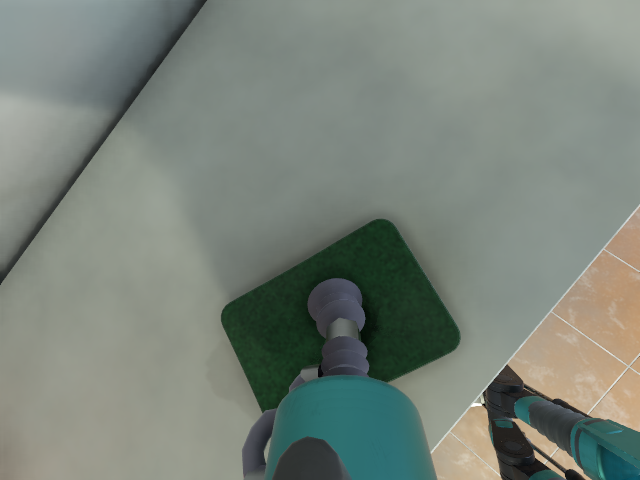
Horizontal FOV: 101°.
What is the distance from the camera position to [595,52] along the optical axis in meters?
0.138

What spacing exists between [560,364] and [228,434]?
1528 mm

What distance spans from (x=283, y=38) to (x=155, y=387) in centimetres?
23.7

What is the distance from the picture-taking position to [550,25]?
0.143m

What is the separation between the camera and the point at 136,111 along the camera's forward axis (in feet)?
0.617

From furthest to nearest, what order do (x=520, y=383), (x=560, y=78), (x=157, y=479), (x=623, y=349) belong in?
(x=623, y=349) → (x=520, y=383) → (x=157, y=479) → (x=560, y=78)

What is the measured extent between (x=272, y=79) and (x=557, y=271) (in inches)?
7.67

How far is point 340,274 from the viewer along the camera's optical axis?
121 mm

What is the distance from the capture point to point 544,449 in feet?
3.684

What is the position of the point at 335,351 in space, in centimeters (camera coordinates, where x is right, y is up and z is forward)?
(0.5, -3.7, 8.7)

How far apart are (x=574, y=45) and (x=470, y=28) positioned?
5.3cm

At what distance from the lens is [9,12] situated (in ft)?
0.432

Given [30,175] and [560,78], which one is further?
[30,175]

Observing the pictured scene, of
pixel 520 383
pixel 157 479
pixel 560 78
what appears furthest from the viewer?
pixel 520 383

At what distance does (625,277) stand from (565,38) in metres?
1.551

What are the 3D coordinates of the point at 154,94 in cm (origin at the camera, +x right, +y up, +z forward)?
(-11.7, 10.3, 18.6)

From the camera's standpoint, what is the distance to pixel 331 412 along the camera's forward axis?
0.058 metres

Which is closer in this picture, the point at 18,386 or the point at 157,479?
the point at 157,479

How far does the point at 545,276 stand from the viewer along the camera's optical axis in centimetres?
13.3

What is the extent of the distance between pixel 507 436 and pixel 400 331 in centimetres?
106.0

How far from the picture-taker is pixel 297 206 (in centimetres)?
16.0

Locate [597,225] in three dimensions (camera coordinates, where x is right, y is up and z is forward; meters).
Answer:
(0.137, 0.007, 0.131)
